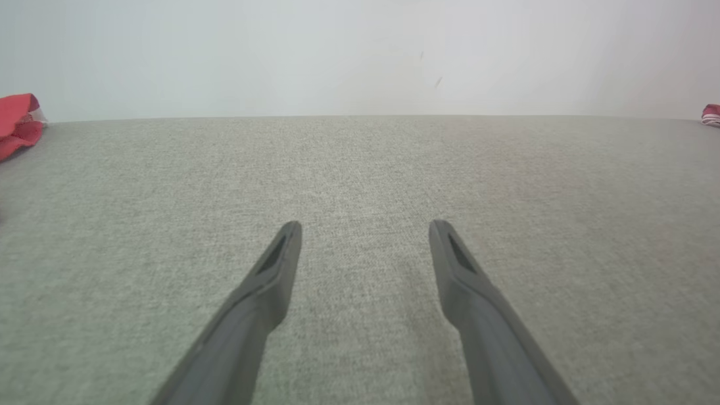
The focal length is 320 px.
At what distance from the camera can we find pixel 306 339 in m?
0.100

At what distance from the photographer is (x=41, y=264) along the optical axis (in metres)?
0.119

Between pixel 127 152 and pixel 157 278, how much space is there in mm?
119

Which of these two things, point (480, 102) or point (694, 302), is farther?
point (480, 102)

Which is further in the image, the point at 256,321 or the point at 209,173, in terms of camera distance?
the point at 209,173

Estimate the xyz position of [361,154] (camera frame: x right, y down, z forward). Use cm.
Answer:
(0.1, -3.0, 20.2)

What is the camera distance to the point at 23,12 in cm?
33.4

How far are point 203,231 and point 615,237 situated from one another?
0.190 m

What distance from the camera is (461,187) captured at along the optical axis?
175mm

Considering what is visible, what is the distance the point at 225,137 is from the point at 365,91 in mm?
295

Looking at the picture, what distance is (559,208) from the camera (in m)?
0.163

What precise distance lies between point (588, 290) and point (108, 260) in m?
0.190

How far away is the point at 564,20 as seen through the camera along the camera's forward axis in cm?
47.6

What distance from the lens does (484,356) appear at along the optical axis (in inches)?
2.62

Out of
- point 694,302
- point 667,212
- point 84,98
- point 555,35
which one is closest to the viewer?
point 694,302

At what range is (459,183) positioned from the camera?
0.178 m

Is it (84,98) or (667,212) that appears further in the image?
(84,98)

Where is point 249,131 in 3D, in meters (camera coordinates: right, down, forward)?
(-0.077, -0.049, 0.225)

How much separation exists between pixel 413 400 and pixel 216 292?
0.076 m

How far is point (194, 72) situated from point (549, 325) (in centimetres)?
45.5

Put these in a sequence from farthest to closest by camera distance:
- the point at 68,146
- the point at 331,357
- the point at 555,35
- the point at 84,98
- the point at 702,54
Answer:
the point at 702,54
the point at 555,35
the point at 84,98
the point at 68,146
the point at 331,357

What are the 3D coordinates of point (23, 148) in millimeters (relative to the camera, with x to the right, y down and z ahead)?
(-222, -36, 202)

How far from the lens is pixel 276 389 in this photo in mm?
88
